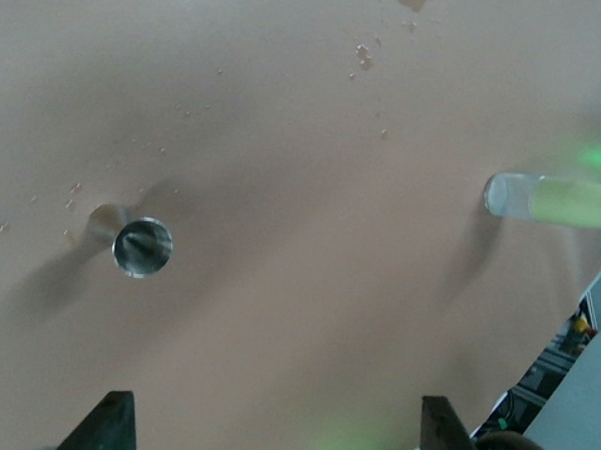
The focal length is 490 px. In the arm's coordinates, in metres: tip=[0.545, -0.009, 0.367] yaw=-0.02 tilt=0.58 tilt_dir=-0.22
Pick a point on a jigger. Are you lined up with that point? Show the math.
Jigger: at (136, 245)
Where the gripper would land: (89, 240)
Offset right in the image: about 0.018 m
Offset up in the image: about 0.013 m
Image right, in the arm's axes = (cos(yaw), sin(yaw)) = (cos(-0.02), sin(-0.02)) = (1.000, -0.020)
Image up, in the arm's axes = (-sin(yaw), cos(yaw)) = (0.020, 1.000)
Move = offset right * image right + offset up * image up = 0.018 * (1.000, -0.020) + 0.013 * (0.020, 1.000) = (0.018, 0.013) m
New position = tip + move = (0.545, -0.009) + (0.018, 0.013) = (0.563, 0.004) m
Length of the move = sqrt(0.018^2 + 0.013^2) = 0.022 m
Lined up (within 0.02 m)? 0.022 >= 0.02, so no
